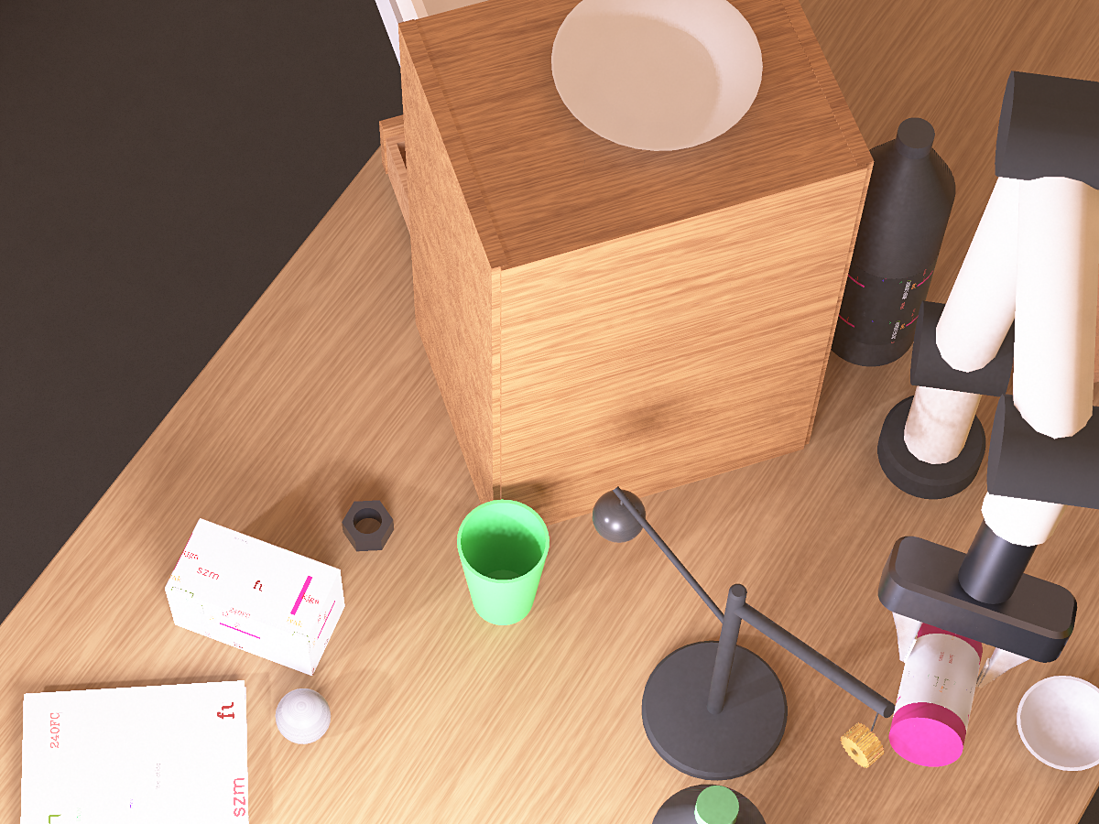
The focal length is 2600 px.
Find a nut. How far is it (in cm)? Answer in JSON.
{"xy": [361, 514], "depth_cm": 225.2}
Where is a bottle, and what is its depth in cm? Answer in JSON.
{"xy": [935, 698], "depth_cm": 191.2}
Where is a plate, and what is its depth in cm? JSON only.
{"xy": [657, 70], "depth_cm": 193.1}
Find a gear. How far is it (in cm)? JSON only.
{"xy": [862, 745], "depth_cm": 191.1}
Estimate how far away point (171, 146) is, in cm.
318.8
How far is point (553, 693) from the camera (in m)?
2.190
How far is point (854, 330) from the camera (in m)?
2.293
